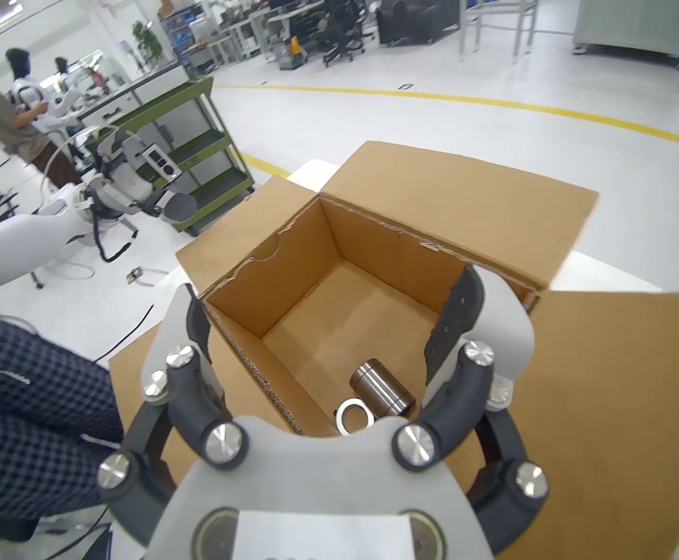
1. In terms of distance to the camera, which is greater: the metal cylinder at column 381, row 390 or the point at column 218, row 229?
the point at column 218, row 229
2. Which is at less depth: the point at column 394, row 39 or the point at column 280, row 304?
the point at column 280, row 304
3. What distance is the point at column 501, row 23 from the camera at?
roughly 2934 millimetres
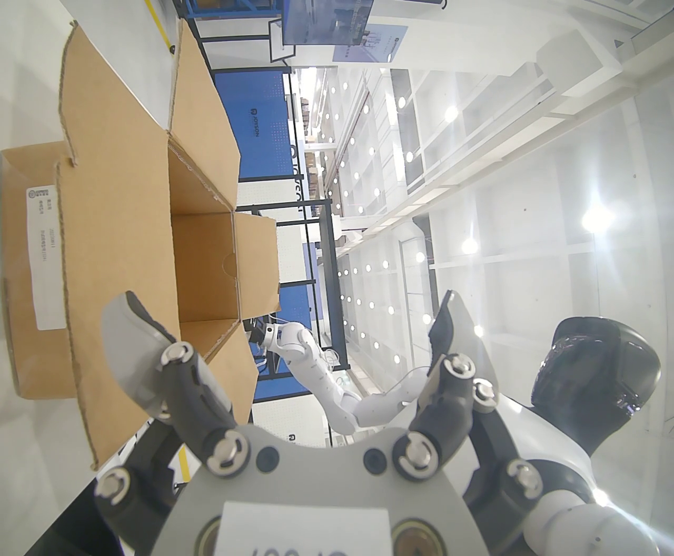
4. In terms of distance to the camera, which is greater: the point at column 206, row 303 or the box at column 115, row 237?
the point at column 206, row 303
5. Which is at less depth: the point at column 291, row 291 or the point at column 497, row 180?
the point at column 291, row 291
6. What distance is the point at column 434, row 286 from the camera at?
roughly 5196 millimetres
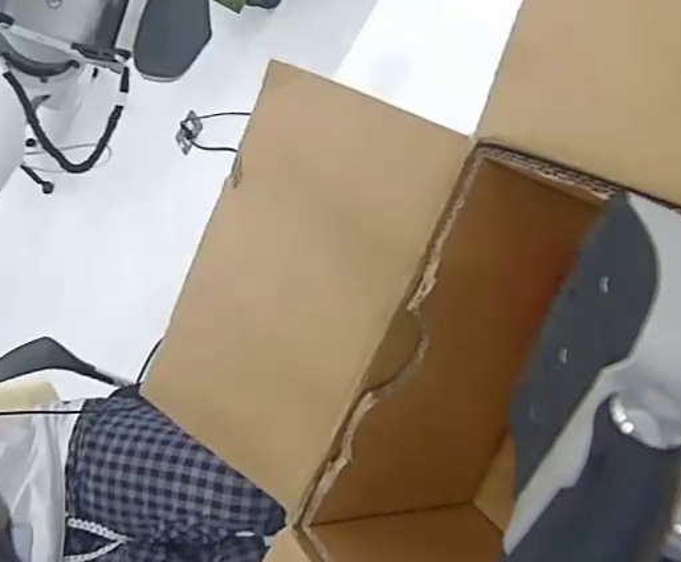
7. In terms of distance to the camera, which is greater: the point at column 659, row 100 or the point at column 90, row 459?
the point at column 90, row 459
8. Which is at less depth: the point at column 175, row 395 or the point at column 131, row 355?
the point at column 175, row 395
9. What distance is the point at column 587, row 108 from the camera at?
roughly 252 millimetres
